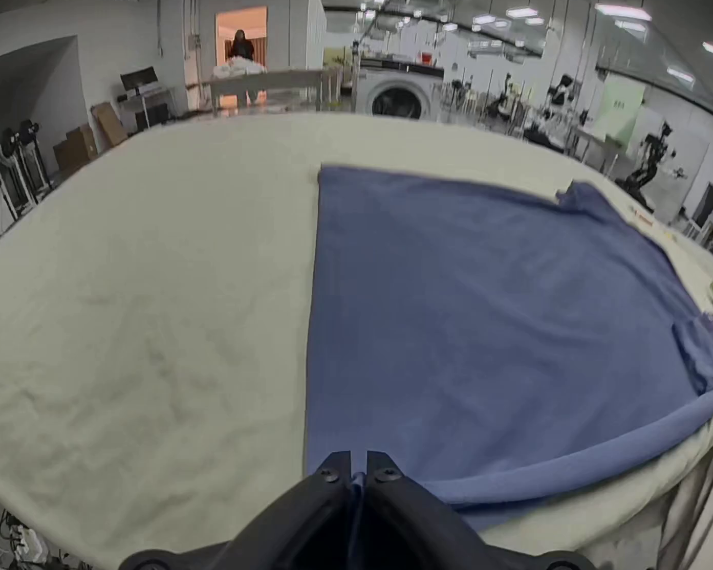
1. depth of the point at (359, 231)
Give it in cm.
29.2
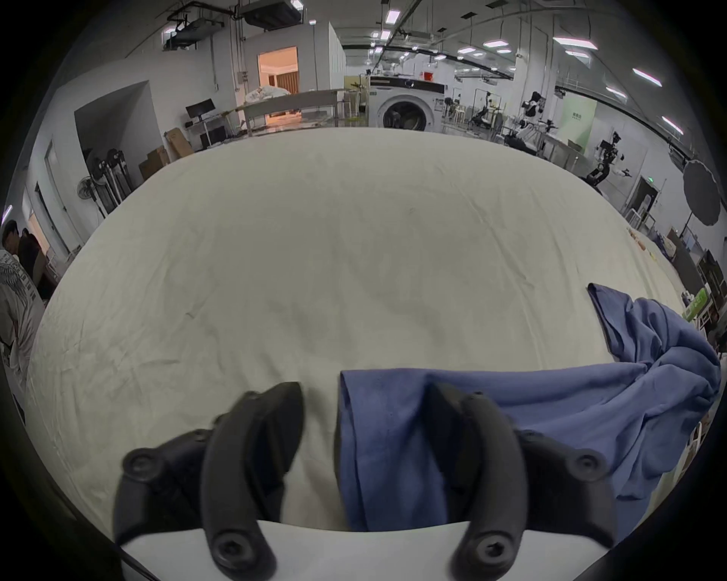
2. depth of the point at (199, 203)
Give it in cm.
26.9
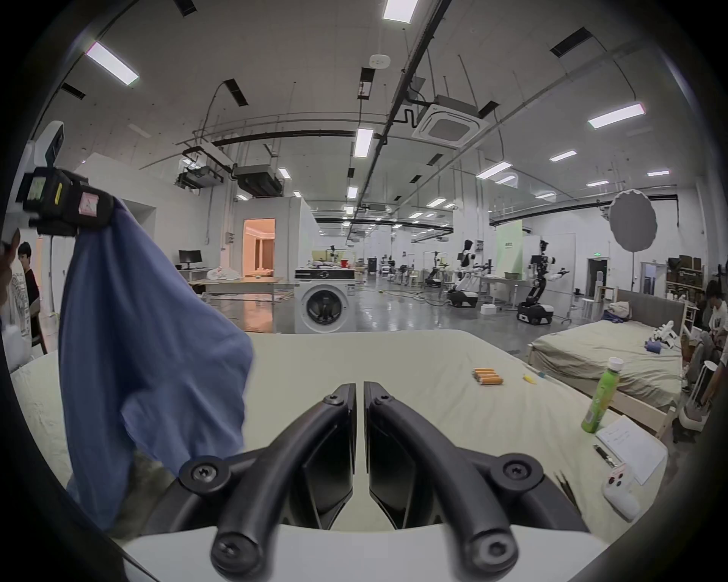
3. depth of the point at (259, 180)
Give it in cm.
497.2
